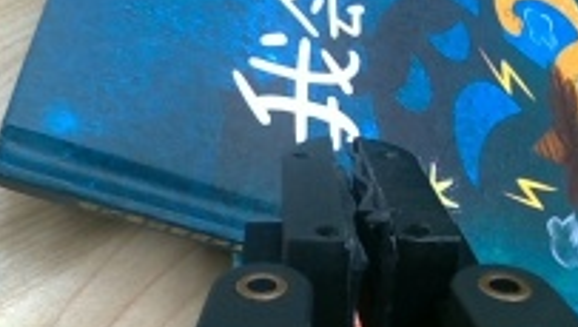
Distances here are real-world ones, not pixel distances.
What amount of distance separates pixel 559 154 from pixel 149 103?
0.122 metres

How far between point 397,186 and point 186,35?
6.7cm

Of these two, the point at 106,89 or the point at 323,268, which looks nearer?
the point at 323,268

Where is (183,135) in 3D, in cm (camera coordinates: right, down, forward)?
(-2.3, -0.6, 13.3)

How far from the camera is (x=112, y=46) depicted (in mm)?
130

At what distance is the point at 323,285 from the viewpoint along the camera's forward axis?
7.8cm

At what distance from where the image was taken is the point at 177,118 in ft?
0.439

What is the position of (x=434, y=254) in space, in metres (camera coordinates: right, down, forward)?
(0.018, 0.011, 0.077)

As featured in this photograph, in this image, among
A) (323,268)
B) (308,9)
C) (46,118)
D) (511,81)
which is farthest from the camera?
(511,81)

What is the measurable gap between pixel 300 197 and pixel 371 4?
0.101 meters

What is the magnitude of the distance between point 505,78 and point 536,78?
1.3 centimetres

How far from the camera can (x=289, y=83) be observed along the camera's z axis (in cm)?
15.0

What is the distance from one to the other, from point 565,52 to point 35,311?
17.6 cm

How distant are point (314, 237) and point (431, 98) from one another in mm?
102

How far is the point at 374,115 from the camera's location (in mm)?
158

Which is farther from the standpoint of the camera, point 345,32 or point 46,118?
point 345,32

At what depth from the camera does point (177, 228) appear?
0.125m

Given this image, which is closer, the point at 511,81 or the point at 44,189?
the point at 44,189

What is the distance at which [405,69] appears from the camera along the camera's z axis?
0.170m

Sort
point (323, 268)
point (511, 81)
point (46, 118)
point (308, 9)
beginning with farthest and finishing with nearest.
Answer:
1. point (511, 81)
2. point (308, 9)
3. point (46, 118)
4. point (323, 268)

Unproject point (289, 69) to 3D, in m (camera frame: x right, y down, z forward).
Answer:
(0.000, -0.023, 0.152)

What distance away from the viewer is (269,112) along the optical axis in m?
0.139

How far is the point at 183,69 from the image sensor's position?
0.431 feet
